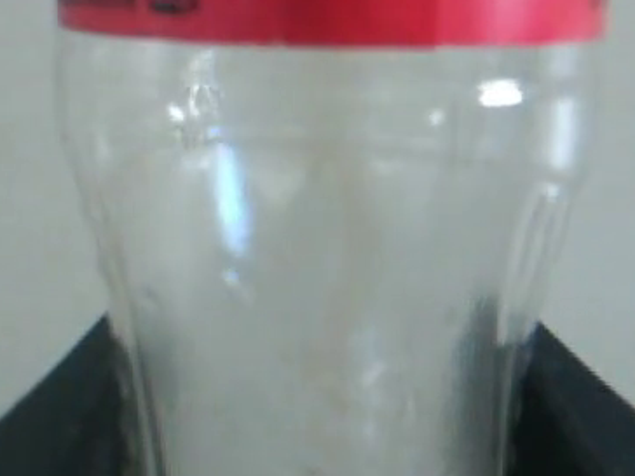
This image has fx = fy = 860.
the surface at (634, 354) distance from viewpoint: 41.3 cm
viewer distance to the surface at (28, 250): 44.1 cm
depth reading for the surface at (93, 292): 43.4 cm
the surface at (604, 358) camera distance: 41.3 cm
